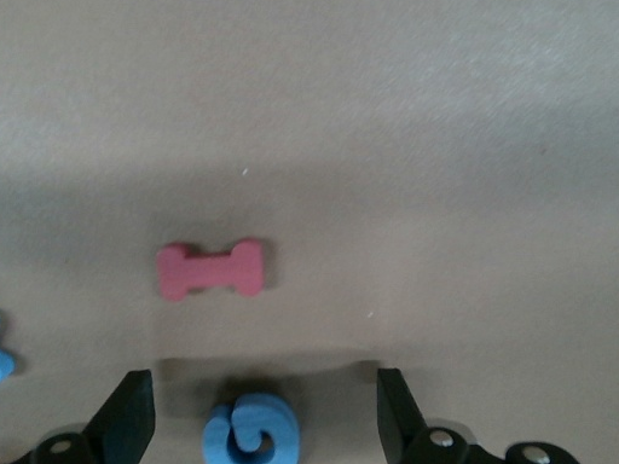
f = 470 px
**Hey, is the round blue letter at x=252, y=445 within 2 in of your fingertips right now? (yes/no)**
Yes

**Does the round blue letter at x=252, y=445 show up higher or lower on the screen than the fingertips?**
Lower

